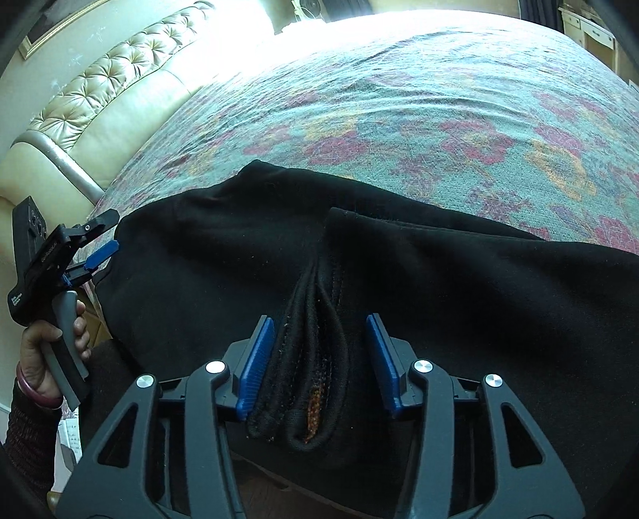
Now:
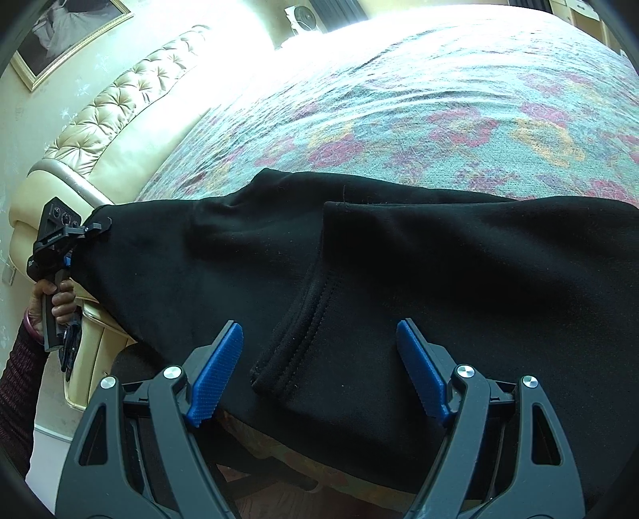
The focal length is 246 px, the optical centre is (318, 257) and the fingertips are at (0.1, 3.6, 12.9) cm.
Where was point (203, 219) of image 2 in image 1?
[185, 213]
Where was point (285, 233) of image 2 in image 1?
[274, 238]
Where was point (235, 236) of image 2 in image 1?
[217, 235]
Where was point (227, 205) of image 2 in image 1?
[210, 197]
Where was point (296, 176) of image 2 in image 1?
[291, 174]
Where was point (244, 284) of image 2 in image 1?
[225, 294]
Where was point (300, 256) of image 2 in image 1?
[290, 269]
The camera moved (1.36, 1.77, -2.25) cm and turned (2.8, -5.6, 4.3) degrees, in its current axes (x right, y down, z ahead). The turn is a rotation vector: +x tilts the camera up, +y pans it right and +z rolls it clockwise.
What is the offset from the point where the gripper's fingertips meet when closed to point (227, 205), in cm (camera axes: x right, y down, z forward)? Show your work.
Match in image 1: (210, 197)
Lens distortion: too large to triangulate
Depth by eye ≈ 27.2 cm
Right of the camera ≈ -10.9 cm
Down from the camera ≈ -6.2 cm
From the fingertips = (right, down, depth) − fingertips = (-10.9, -6.2, 27.2) − (0.1, 3.6, 12.9) = (-11.0, -9.8, 14.3) cm
Would the fingertips close on that exact spot? no
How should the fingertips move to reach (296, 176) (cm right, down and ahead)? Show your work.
Match in image 1: (291, 174)
Lens distortion: small
Corrected for the turn = (291, 174) rotated by (-2.8, 5.6, -4.3) degrees = (310, 189)
Disparity in x = 310 − 296 = 14 px
Pixels from centre = 310 − 318 = -8 px
Depth = (focal length × move right − pixels from centre × move ahead) ÷ disparity = (246 × 1.36 − (-8) × (-2.25)) ÷ 14 = (334.56 − 18) ÷ 14 = 316.56 ÷ 14 = 22.6 cm
Right of the camera ≈ -2.1 cm
Down from the camera ≈ -7.8 cm
From the fingertips = (right, down, depth) − fingertips = (-2.1, -7.8, 22.6) − (0.1, 3.6, 12.9) = (-2.2, -11.4, 9.7) cm
Would the fingertips close on that exact spot? no
